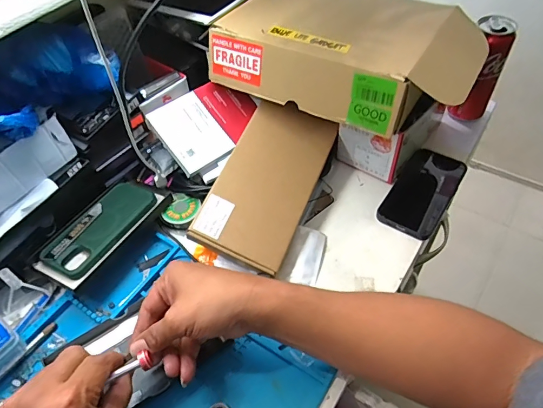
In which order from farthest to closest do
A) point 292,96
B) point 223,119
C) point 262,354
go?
point 223,119
point 292,96
point 262,354

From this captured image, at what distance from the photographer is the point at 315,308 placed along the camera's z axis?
34.3 centimetres

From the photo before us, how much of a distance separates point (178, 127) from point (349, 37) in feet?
0.814

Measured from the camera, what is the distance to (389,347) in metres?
0.333

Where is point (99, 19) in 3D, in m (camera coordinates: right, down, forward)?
(-0.258, -0.275, 0.603)

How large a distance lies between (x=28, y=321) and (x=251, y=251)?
268mm

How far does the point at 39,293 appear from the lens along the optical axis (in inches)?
19.16

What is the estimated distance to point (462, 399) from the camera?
33.2cm

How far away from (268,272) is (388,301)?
15.6 cm

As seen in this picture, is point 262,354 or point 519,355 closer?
point 519,355

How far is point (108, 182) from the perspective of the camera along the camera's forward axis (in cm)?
56.7

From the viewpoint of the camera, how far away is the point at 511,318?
4.652ft

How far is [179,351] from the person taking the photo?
15.19 inches

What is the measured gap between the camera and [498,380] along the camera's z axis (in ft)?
1.054

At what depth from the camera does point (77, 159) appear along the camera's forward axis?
20.67 inches

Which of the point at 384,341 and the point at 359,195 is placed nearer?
the point at 384,341

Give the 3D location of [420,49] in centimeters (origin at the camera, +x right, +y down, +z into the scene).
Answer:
(16.6, -17.2, 45.4)

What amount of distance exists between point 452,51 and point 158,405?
51.2 centimetres

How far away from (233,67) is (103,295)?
1.098 ft

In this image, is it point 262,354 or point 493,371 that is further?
point 262,354

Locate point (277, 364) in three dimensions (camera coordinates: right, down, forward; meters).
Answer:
(0.006, 0.170, 0.420)

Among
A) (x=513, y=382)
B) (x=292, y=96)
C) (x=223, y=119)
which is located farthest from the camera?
(x=223, y=119)

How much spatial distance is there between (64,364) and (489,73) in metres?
0.639
